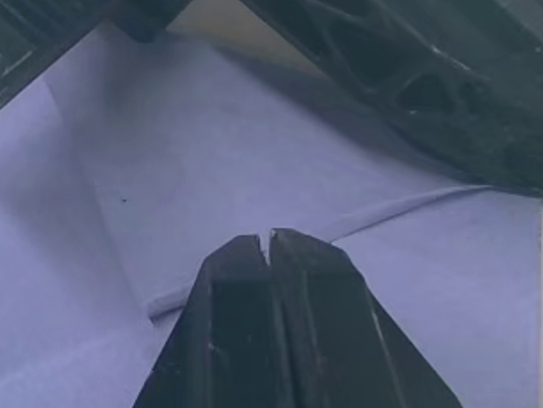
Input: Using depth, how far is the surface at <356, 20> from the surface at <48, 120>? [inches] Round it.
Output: It's about 2 in.
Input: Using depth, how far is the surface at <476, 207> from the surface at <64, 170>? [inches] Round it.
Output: It's about 3 in.
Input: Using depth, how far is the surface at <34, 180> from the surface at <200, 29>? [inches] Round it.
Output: It's about 2 in.
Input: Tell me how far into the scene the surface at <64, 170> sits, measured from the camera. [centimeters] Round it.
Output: It's roughly 11 cm from the lens.
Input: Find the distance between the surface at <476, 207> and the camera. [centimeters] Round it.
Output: The surface at <476, 207> sits about 11 cm away.
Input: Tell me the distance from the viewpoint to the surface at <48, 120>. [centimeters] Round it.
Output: 12 cm from the camera.
